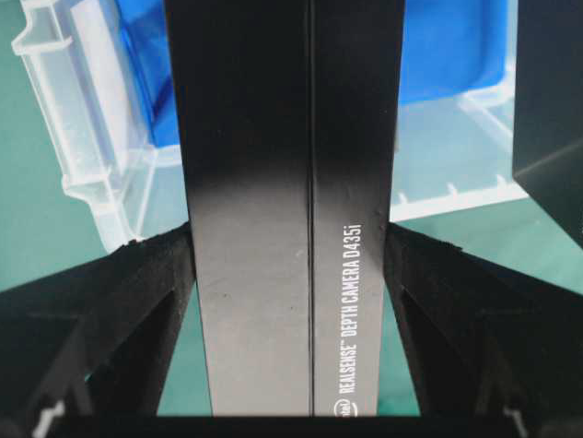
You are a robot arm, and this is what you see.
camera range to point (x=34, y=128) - 18in
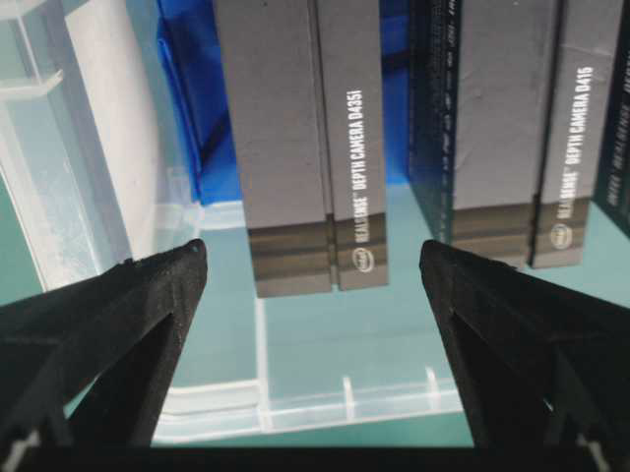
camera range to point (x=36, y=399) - 3in
